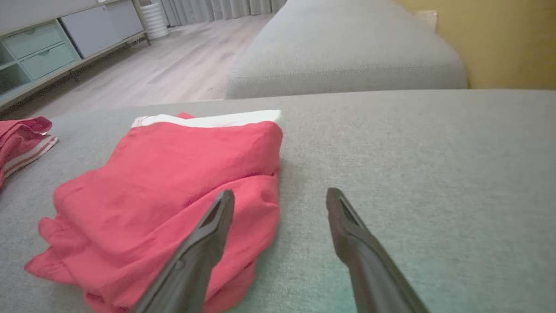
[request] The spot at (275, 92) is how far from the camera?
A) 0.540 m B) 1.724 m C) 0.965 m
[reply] A)
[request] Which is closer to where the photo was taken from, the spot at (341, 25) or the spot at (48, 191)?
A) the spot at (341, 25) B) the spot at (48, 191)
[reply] B)
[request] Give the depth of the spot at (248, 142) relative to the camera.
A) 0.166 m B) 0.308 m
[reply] A)
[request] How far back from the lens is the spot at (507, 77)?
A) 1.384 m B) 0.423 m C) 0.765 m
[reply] B)
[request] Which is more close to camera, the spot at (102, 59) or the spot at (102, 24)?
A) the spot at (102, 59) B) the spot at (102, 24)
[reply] B)
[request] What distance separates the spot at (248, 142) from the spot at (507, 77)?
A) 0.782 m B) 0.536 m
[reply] B)
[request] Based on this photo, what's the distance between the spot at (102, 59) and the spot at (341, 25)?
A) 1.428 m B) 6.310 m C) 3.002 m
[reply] C)
